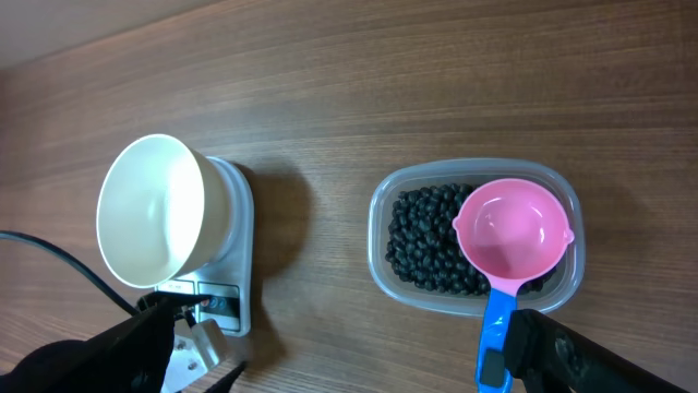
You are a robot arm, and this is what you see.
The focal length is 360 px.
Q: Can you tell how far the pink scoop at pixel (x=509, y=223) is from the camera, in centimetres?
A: Its depth is about 27.6 centimetres.
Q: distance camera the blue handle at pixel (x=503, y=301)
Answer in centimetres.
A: Approximately 25.1 centimetres.
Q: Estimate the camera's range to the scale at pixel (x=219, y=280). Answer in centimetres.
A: The scale at pixel (x=219, y=280) sits about 42.8 centimetres away.
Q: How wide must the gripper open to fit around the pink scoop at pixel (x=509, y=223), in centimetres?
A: Around 7.4 centimetres across.
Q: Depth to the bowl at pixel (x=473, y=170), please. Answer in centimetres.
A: Somewhere near 28.7 centimetres.
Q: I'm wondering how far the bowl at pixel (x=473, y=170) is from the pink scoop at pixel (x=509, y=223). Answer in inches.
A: My estimate is 2.0 inches.
